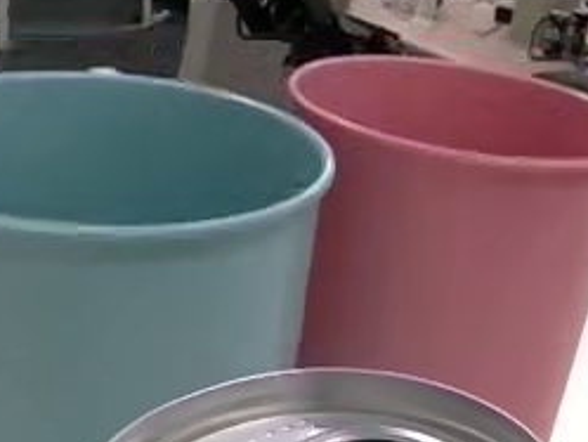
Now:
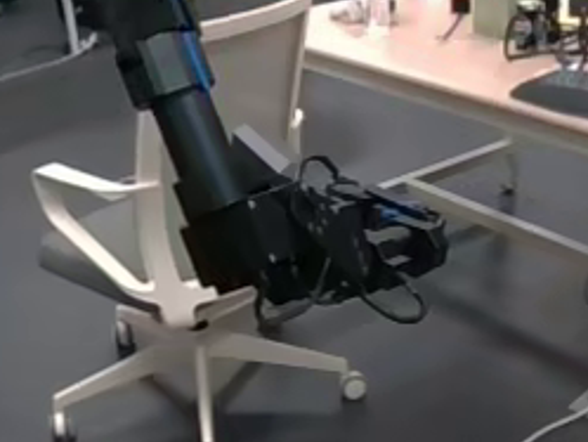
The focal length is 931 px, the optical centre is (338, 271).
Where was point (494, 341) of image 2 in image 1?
hidden
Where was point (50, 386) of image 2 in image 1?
hidden
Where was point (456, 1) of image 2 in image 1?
[500, 11]
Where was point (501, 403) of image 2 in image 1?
hidden
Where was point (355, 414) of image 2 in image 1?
hidden
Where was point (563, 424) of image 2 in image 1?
hidden
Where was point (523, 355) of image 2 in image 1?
hidden
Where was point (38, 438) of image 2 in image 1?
hidden
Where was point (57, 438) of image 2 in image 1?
hidden
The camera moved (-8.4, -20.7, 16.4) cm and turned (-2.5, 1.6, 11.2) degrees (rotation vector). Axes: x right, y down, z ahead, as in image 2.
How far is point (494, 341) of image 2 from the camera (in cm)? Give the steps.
In image 1: hidden, so can't triangulate
Estimated depth ≈ 237.4 cm
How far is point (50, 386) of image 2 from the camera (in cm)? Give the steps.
In image 1: hidden, so can't triangulate
Estimated depth ≈ 229.7 cm
